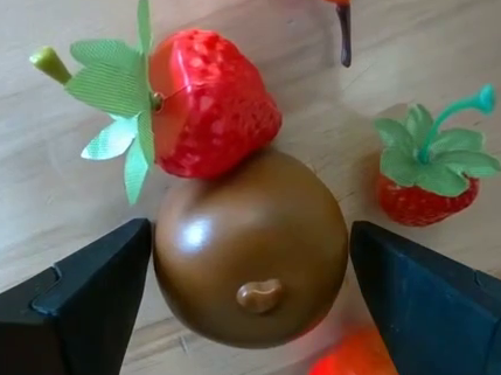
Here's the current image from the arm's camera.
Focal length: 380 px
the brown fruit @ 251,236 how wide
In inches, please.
1.8 inches.
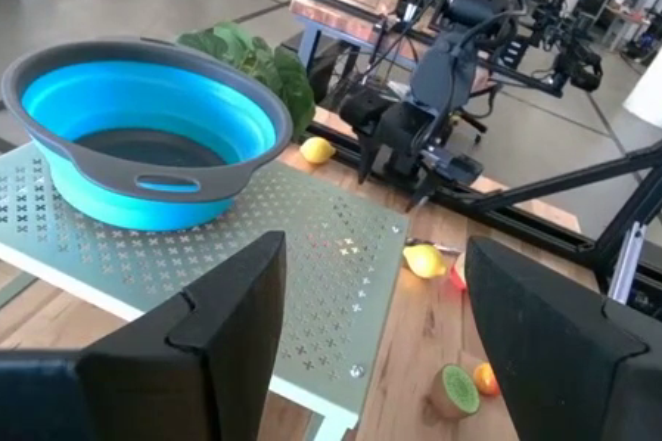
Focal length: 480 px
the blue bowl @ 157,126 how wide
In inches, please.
6.6 inches.
